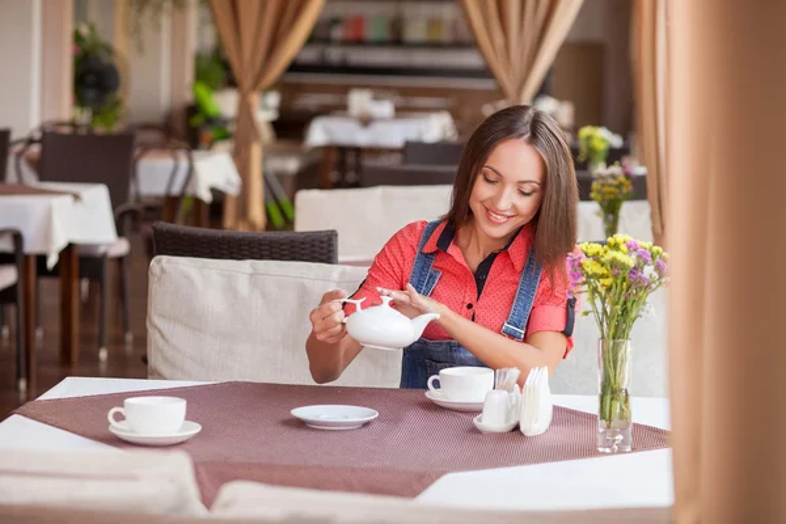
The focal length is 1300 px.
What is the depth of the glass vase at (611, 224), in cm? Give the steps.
Edges: (606, 213), (606, 239)
True span ~ 8.9 cm
Span in pixels = 239 - 213 = 26 px
Distance = focal length * true span / span in pixels = 1300 * 8.9 / 26 = 445.0 cm
